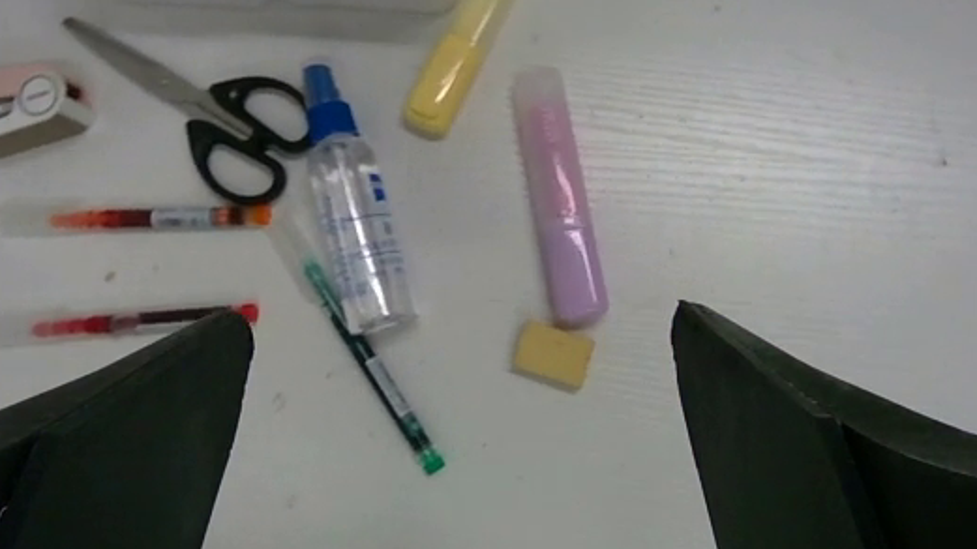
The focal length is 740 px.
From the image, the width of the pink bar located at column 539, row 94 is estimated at 25 mm.
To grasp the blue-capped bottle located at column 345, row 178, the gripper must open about 32 mm.
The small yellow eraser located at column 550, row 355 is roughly 22 mm across.
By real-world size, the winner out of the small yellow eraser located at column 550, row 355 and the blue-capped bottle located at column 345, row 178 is the blue-capped bottle.
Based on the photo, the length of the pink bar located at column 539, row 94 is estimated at 123 mm.
